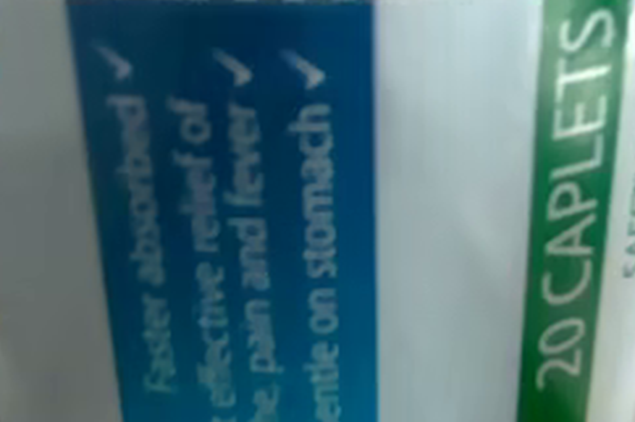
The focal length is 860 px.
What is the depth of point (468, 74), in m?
0.048
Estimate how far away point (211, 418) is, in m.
0.055
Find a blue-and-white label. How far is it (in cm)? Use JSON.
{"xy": [224, 85], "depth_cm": 4.6}
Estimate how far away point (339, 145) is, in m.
0.048
